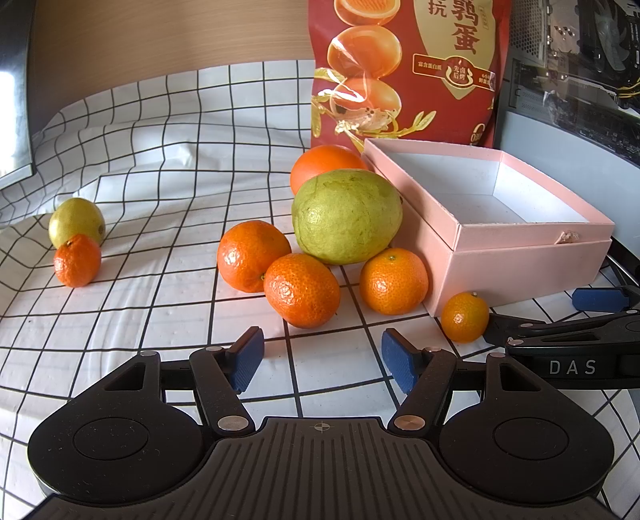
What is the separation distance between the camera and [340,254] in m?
0.161

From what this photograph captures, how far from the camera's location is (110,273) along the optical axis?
8.41 inches

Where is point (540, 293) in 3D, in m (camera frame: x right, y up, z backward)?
(0.176, -0.024, -0.190)

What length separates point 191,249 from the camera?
0.244m

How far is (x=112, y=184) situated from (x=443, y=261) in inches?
14.81

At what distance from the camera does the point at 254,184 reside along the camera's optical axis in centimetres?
36.3

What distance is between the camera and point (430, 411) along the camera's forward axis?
0.209 feet

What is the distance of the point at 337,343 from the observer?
166 millimetres

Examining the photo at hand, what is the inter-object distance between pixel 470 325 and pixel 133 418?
0.530 ft

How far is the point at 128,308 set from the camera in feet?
0.597

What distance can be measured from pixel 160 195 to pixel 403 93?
314mm

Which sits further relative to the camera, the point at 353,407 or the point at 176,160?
the point at 176,160

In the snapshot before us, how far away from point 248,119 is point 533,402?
1.425ft

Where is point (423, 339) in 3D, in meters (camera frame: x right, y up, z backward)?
(0.061, -0.046, -0.167)

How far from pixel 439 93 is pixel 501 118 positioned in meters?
0.143

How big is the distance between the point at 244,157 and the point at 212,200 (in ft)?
0.239

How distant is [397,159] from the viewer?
312 mm

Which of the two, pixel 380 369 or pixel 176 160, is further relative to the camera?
pixel 176 160

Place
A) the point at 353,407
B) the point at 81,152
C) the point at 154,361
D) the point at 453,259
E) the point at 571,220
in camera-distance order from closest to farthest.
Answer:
the point at 154,361, the point at 353,407, the point at 453,259, the point at 571,220, the point at 81,152

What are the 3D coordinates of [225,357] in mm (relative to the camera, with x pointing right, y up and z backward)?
(-34, -33, -98)

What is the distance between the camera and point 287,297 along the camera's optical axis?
0.497 ft

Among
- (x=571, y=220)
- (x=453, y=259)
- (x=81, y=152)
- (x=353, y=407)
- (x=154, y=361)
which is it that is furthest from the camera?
(x=81, y=152)
